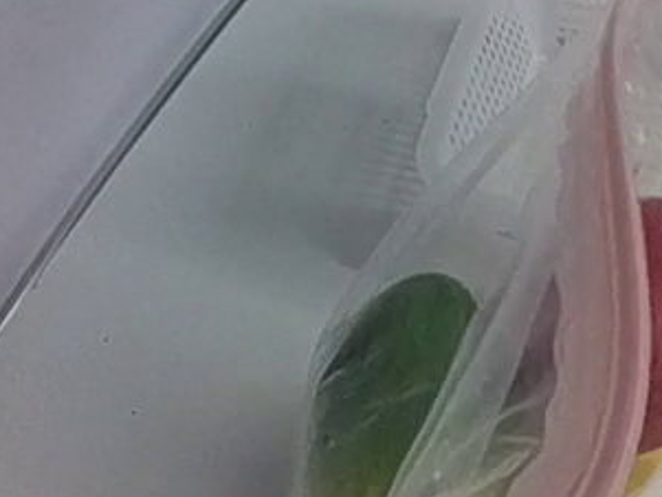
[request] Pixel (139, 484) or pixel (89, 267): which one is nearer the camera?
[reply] Closer: pixel (139, 484)
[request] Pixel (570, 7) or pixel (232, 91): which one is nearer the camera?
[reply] Closer: pixel (570, 7)
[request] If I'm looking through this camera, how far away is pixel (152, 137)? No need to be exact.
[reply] I'd estimate 63 cm.
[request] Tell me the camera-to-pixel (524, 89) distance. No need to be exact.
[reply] It's roughly 56 cm from the lens.
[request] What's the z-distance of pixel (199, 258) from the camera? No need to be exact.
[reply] I'd estimate 55 cm.
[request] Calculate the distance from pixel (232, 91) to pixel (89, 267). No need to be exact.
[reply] I'd say 20 cm.
